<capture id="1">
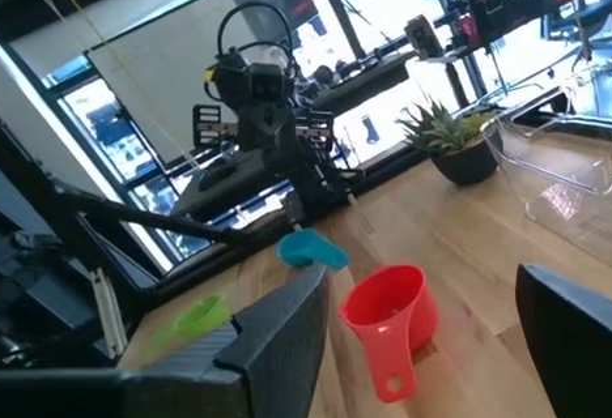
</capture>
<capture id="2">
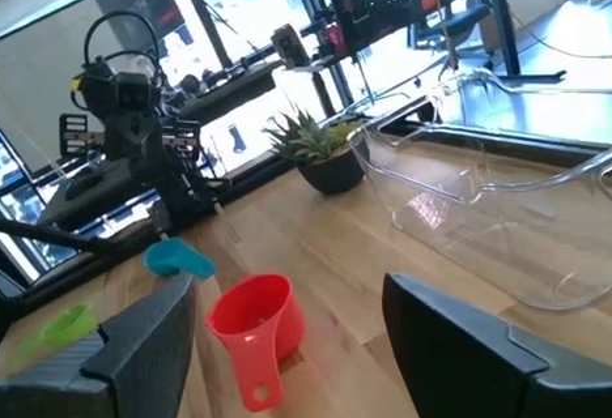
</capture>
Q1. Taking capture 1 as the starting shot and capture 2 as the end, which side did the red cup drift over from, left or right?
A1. Right

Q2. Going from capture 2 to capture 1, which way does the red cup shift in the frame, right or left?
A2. Right

